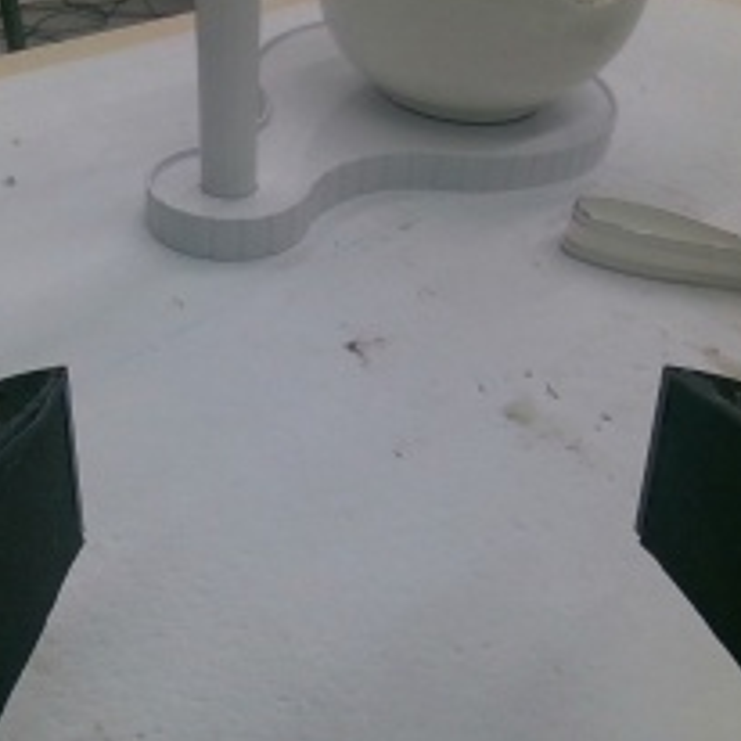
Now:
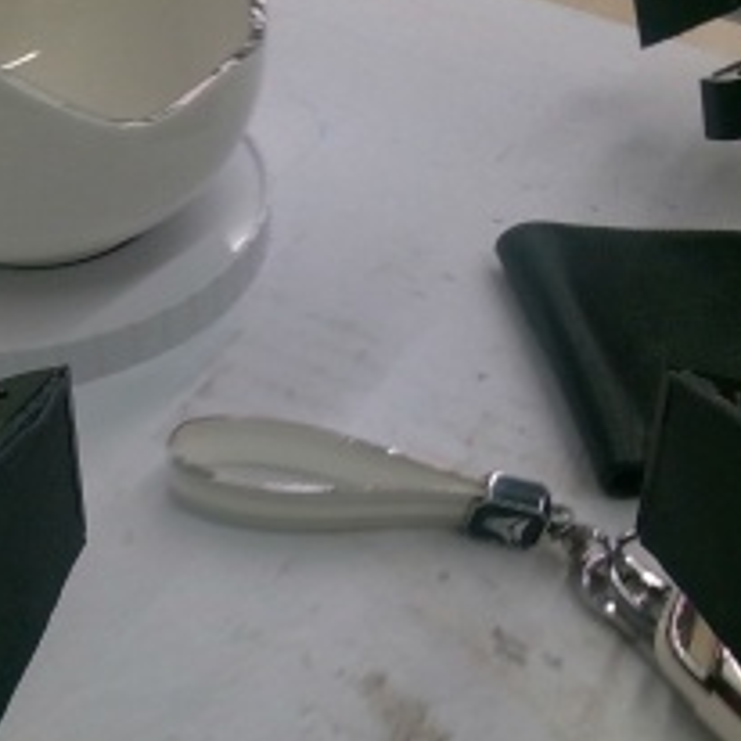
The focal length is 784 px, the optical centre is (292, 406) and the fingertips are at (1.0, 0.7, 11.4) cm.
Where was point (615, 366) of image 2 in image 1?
out of view
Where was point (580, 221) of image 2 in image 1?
out of view
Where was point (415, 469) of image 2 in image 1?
out of view
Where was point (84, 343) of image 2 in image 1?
[502, 160]
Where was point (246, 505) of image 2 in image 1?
[619, 248]
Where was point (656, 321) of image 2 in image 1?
out of view
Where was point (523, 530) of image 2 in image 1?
out of view
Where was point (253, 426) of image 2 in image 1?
[630, 207]
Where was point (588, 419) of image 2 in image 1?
out of view
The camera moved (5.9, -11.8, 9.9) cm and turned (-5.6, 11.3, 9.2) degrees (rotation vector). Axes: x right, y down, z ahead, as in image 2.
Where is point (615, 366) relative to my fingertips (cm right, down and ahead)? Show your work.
Same point in image 1: out of view, so can't triangulate
Depth by eye ≈ 21.1 cm
Right of the camera = (x − centre x) × depth / focal length = (615 − 292) × 21.1 / 784 = 8.7 cm
Down from the camera = (y − centre y) × depth / focal length = (366 − 406) × 21.1 / 784 = -1.1 cm
Offset = (right, down, depth) − fingertips = (8.7, -1.1, 21.1) − (1.0, 0.7, 11.4) = (7.7, -1.8, 9.7) cm
Between the fingers? no
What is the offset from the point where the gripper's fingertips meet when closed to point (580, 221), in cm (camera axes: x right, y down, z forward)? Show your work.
Same point in image 1: out of view, so can't triangulate
Depth by eye ≈ 29.5 cm
Right of the camera = (x − centre x) × depth / focal length = (580 − 292) × 29.5 / 784 = 10.8 cm
Down from the camera = (y − centre y) × depth / focal length = (221 − 406) × 29.5 / 784 = -7.0 cm
Offset = (right, down, depth) − fingertips = (10.8, -7.0, 29.5) − (1.0, 0.7, 11.4) = (9.8, -7.7, 18.1) cm
Between the fingers? no
